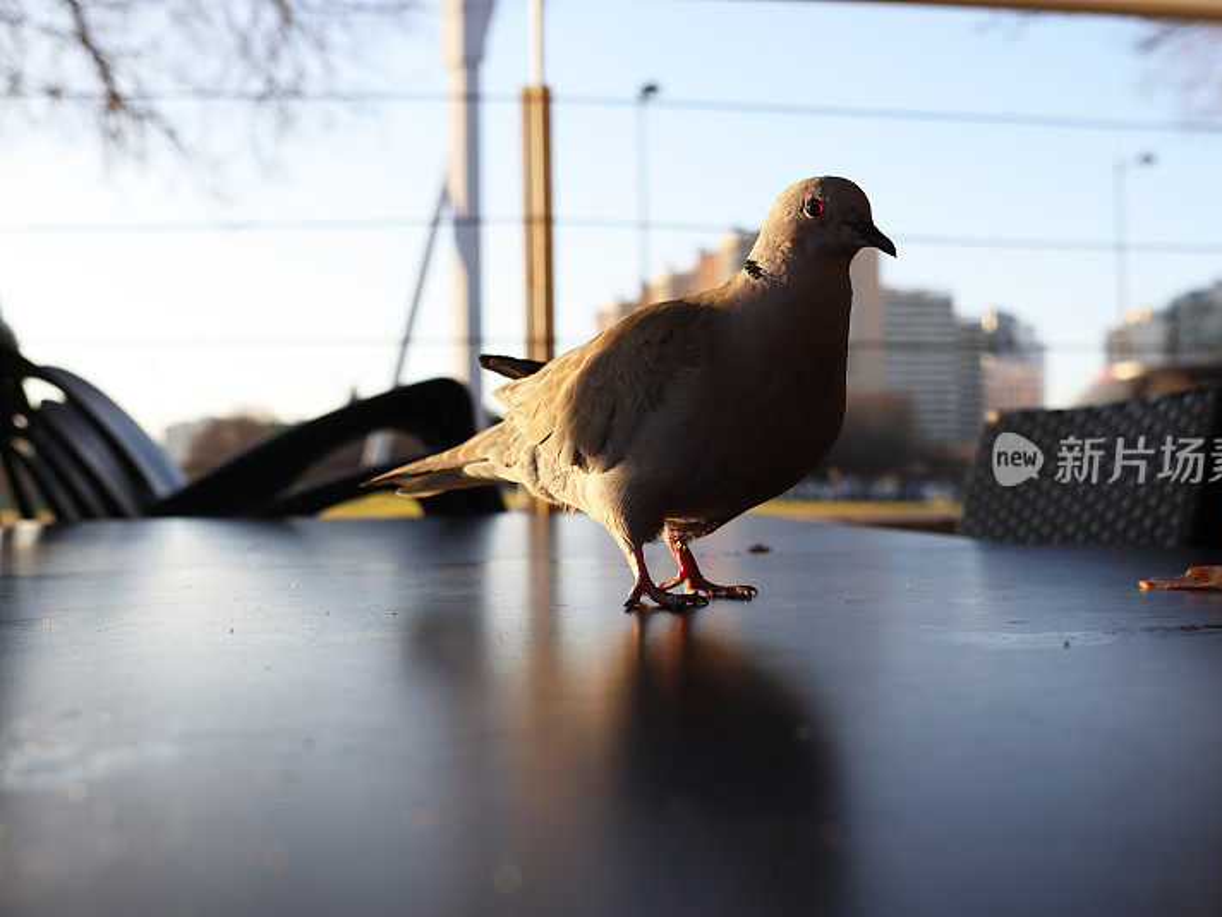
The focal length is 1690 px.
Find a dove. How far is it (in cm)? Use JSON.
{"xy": [687, 397], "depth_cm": 82.7}
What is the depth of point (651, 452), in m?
0.834
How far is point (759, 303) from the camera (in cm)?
83.6
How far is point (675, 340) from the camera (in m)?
0.845
